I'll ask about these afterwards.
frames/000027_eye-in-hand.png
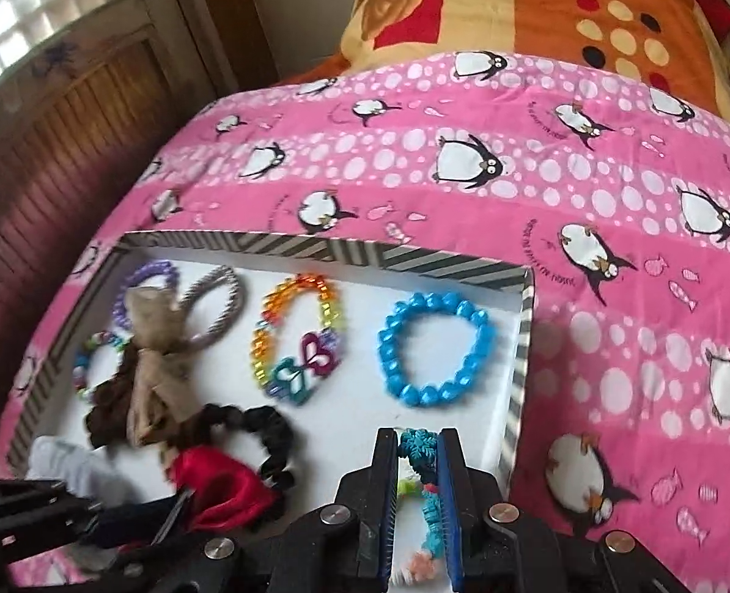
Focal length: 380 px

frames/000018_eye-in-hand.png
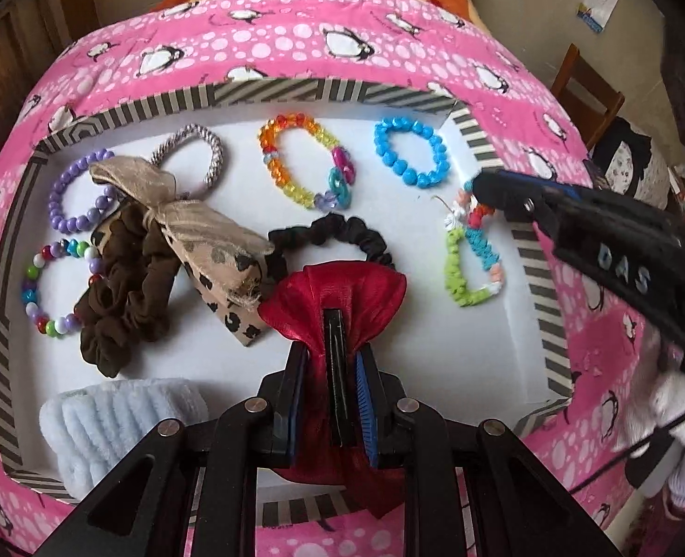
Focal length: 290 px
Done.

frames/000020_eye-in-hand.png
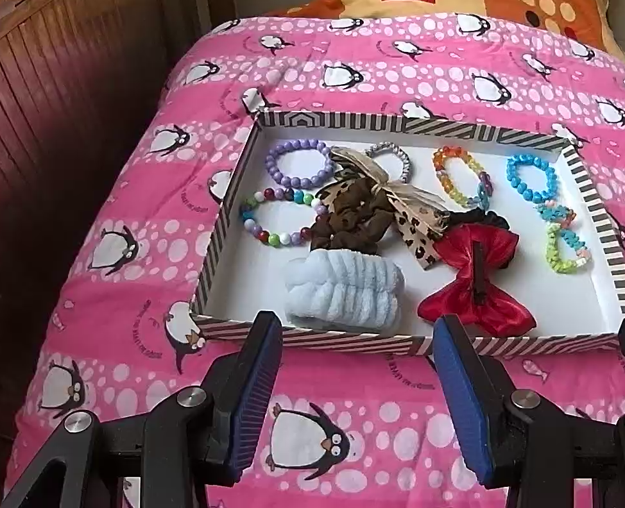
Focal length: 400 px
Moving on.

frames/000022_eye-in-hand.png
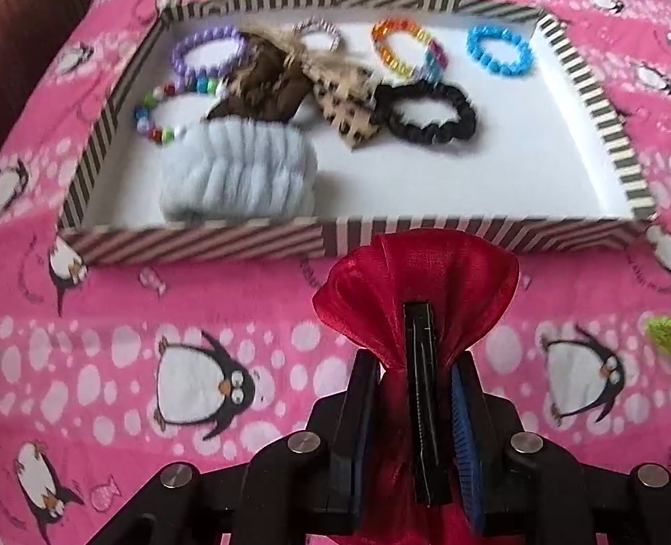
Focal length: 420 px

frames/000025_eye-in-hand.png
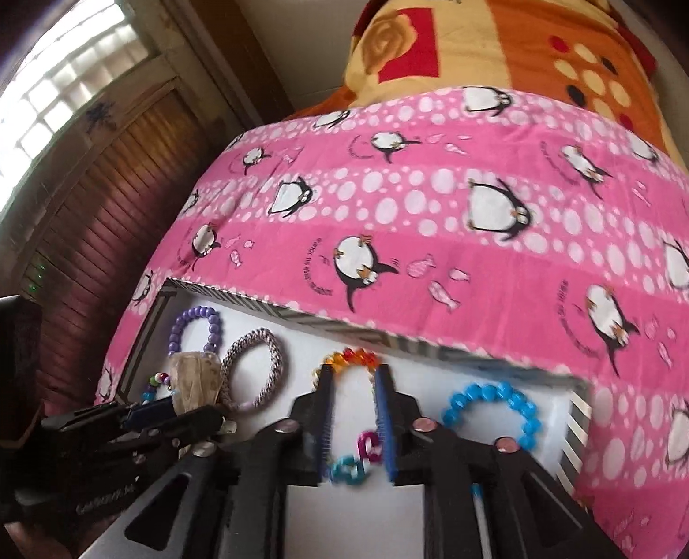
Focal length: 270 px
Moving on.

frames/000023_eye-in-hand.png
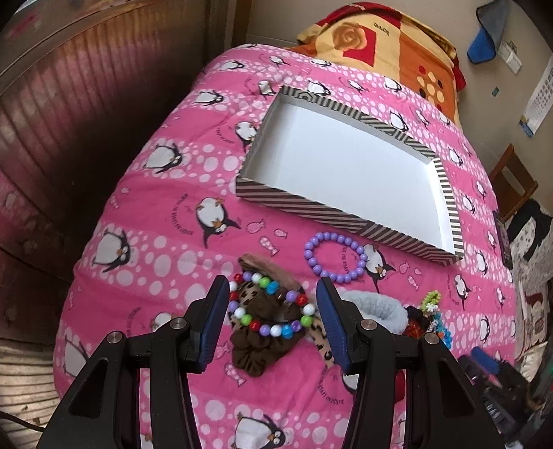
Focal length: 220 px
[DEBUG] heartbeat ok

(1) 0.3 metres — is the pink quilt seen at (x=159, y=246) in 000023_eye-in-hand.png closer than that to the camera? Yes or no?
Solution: Yes.
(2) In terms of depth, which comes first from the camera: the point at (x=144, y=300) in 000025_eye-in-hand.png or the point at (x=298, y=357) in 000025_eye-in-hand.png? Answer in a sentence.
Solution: Pretty sure it's the point at (x=298, y=357) in 000025_eye-in-hand.png.
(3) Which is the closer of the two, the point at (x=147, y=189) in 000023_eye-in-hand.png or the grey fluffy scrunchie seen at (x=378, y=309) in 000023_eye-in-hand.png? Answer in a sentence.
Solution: I'd say the grey fluffy scrunchie seen at (x=378, y=309) in 000023_eye-in-hand.png.
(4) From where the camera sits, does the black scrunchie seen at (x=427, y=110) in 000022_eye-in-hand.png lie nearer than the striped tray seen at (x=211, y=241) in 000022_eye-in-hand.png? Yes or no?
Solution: No.
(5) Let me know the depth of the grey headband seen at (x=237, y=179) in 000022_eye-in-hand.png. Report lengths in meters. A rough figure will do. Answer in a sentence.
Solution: It's about 0.19 metres away.
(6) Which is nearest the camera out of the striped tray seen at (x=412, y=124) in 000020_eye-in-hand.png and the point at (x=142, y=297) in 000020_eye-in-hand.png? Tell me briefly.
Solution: The point at (x=142, y=297) in 000020_eye-in-hand.png, I think.
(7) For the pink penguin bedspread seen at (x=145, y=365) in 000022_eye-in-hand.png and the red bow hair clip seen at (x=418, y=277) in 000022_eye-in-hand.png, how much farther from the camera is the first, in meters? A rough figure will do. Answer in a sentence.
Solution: The pink penguin bedspread seen at (x=145, y=365) in 000022_eye-in-hand.png is 0.08 metres farther back.
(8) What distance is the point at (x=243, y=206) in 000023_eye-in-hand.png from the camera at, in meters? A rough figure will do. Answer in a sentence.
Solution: I'd say 0.24 metres.
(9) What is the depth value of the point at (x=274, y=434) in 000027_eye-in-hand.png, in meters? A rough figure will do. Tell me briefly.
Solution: Looks like 0.17 metres.
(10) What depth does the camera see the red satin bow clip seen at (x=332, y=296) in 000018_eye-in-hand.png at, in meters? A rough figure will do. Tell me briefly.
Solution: 0.12 metres.
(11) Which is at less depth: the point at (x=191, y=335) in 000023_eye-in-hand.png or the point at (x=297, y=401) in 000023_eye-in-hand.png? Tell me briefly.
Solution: The point at (x=191, y=335) in 000023_eye-in-hand.png, it seems.
